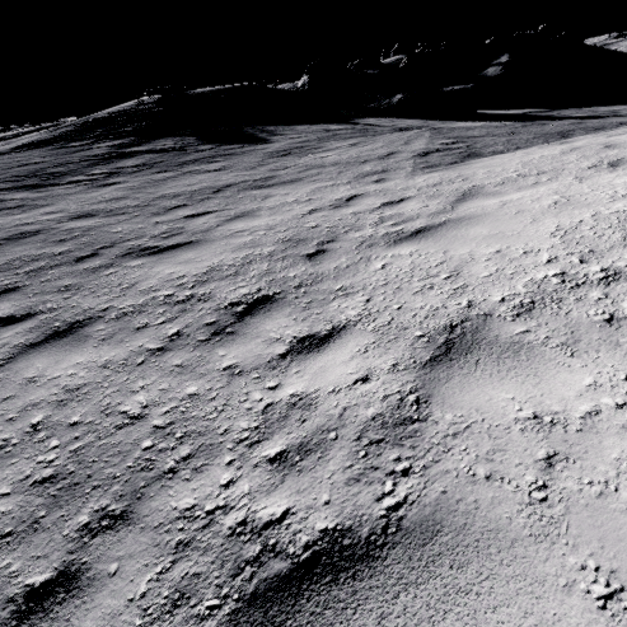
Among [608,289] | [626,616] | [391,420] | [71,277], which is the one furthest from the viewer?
[71,277]

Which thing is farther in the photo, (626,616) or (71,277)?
(71,277)

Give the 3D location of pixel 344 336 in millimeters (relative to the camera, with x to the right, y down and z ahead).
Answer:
(259, 184, 3510)

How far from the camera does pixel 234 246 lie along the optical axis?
20.3 ft

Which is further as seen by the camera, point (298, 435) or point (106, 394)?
point (106, 394)

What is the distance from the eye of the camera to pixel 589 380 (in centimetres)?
233

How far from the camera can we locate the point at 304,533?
2.07 meters

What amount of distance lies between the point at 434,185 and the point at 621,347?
546 centimetres

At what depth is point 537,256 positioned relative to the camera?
3.70 meters

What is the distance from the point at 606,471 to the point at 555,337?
1042mm

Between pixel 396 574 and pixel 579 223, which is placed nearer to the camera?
pixel 396 574

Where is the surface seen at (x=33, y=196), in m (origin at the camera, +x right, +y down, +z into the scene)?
(-8.02, -3.39, 11.49)

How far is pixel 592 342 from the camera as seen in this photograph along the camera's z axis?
2.58m

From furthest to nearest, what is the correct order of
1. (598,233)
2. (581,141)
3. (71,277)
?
(581,141) > (71,277) > (598,233)

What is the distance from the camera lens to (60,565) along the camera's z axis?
224cm

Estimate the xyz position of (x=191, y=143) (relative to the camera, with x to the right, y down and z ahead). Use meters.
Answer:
(-5.30, -7.42, 17.17)

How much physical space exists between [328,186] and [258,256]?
397 cm

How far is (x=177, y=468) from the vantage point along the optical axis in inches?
105

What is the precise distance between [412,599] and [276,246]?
4765 mm

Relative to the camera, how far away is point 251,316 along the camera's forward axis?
4.17m

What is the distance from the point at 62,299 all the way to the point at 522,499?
569 centimetres

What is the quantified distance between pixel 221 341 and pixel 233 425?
1.12 m

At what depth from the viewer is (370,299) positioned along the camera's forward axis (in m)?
3.94
